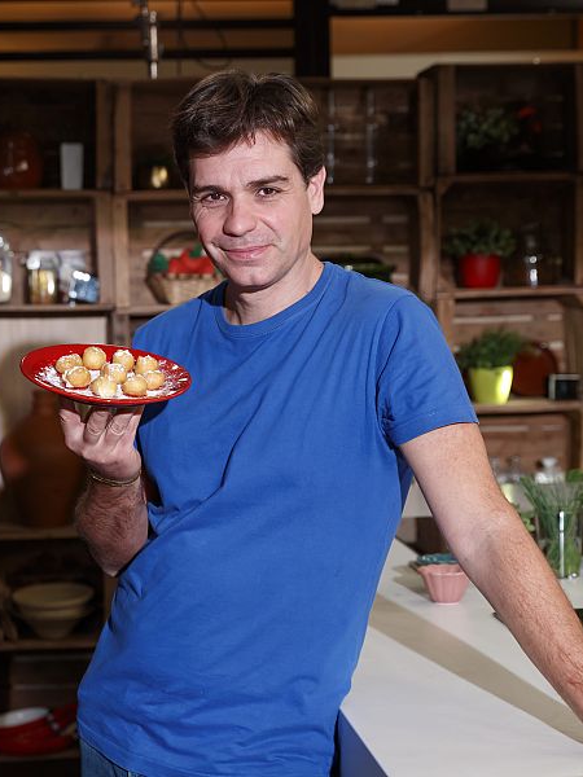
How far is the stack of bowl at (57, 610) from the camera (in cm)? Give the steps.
Edges: (11, 598), (93, 598)
True span ≈ 29.7 cm
Span in the image = 93 − 11 = 82 px
Focal length ≈ 1330 px
Depth = focal length × true span ÷ span in the image = 1330 × 29.7 ÷ 82 = 481.7 cm
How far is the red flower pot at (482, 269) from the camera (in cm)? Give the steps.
Edges: (457, 271), (501, 271)
True span ≈ 17.2 cm
Span in the image = 501 − 457 = 44 px
Depth = focal length × true span ÷ span in the image = 1330 × 17.2 ÷ 44 = 519.9 cm
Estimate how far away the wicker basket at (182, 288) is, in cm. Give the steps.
Edges: (147, 283), (217, 283)
True span ≈ 26.0 cm
Span in the image = 217 − 147 = 70 px
Depth = focal length × true span ÷ span in the image = 1330 × 26.0 ÷ 70 = 494.0 cm
